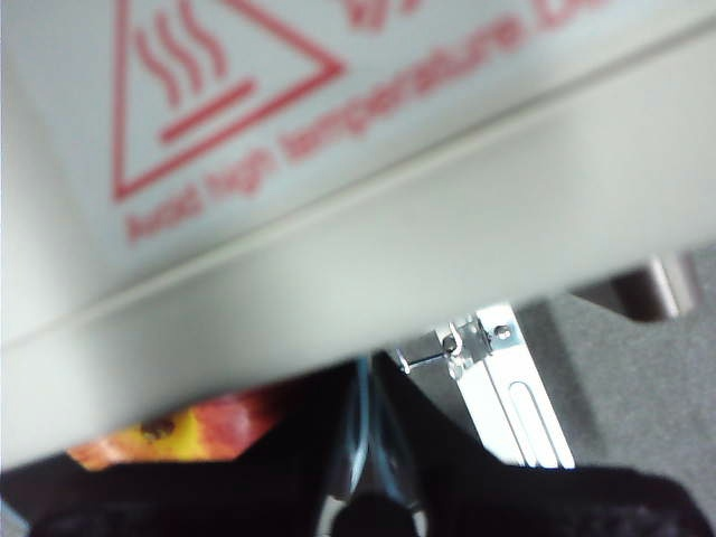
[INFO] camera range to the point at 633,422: 9.3in.
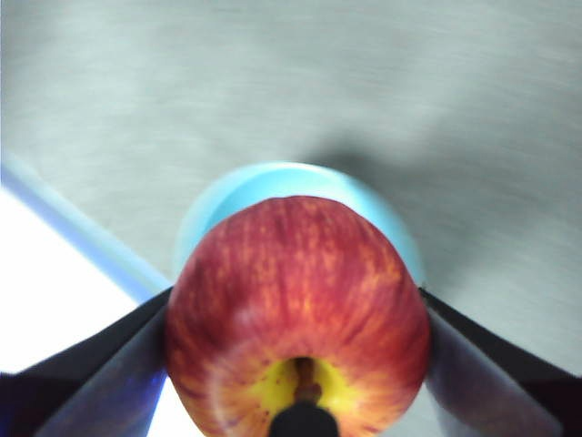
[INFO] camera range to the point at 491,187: 9.0in.
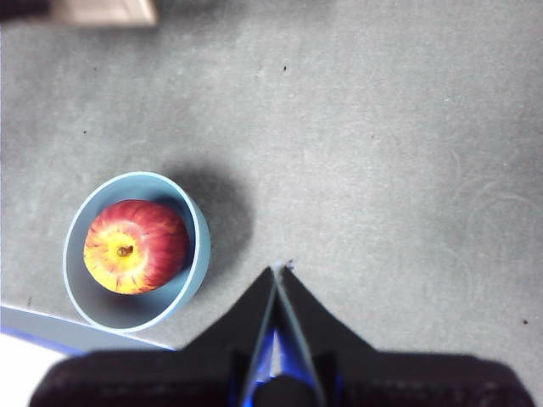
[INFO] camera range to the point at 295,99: 13.3in.
